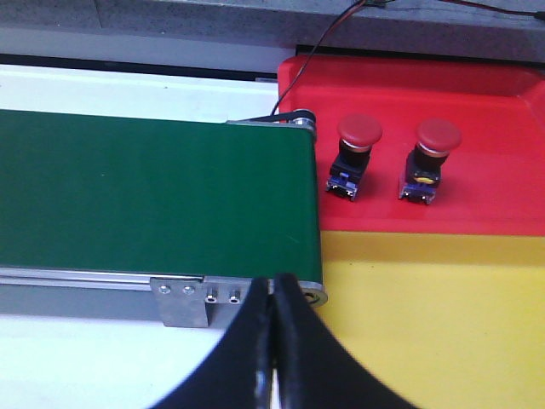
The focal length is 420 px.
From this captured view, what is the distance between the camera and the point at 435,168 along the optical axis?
0.371 metres

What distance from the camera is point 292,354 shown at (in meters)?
0.076

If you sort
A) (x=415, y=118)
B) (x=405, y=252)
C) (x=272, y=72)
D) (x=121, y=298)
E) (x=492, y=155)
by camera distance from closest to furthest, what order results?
1. (x=121, y=298)
2. (x=405, y=252)
3. (x=492, y=155)
4. (x=415, y=118)
5. (x=272, y=72)

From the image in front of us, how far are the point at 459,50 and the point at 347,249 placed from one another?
279 millimetres

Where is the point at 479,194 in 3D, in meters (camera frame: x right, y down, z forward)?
(0.205, 0.000, 0.415)

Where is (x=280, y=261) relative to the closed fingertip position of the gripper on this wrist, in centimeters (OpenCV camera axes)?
(0.4, 1.2, 16.0)

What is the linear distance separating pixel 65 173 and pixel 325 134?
0.869ft

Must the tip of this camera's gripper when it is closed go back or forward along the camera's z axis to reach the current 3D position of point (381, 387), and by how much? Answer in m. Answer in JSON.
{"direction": "back", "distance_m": 0.052}

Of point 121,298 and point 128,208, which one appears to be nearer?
point 128,208

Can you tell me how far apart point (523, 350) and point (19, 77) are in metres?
0.575

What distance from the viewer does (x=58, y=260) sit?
26.9cm

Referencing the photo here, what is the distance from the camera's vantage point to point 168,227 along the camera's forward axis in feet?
0.952

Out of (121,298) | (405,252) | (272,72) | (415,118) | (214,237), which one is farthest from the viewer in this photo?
(272,72)

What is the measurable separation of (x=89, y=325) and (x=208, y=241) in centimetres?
11.7

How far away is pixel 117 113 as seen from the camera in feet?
1.533

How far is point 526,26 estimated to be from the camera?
0.449m

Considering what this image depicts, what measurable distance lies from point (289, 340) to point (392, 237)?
0.282 meters

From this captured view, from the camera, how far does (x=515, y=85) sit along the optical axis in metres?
0.508

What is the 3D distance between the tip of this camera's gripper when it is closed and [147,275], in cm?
17.2

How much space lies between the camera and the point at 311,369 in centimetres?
7.0

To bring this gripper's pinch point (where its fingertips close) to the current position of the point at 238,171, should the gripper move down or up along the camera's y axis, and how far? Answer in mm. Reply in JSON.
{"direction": "up", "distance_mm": 50}

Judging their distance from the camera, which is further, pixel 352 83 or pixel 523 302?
pixel 352 83

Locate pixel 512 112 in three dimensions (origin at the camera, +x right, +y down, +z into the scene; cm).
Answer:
(28.9, -9.9, 50.6)

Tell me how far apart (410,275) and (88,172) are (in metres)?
0.270

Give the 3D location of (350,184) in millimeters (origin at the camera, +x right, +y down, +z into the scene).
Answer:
(74, -9, 386)

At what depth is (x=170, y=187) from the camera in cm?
31.3

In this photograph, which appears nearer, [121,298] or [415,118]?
[121,298]
